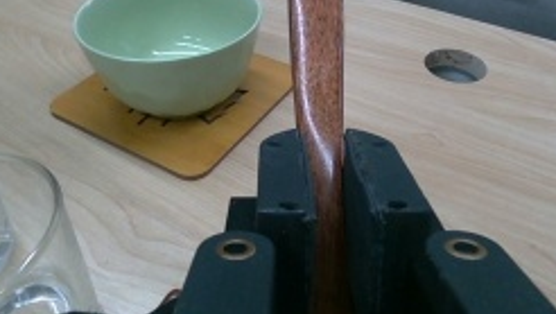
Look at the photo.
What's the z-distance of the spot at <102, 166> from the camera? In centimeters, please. ~31.4 cm
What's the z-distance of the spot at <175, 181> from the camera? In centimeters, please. ~30.4 cm
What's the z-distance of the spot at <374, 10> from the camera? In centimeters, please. ~46.5 cm
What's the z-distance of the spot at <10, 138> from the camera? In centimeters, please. ~33.3 cm
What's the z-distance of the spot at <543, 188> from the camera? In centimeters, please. ~29.9 cm
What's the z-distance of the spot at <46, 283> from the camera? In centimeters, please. ~17.7 cm
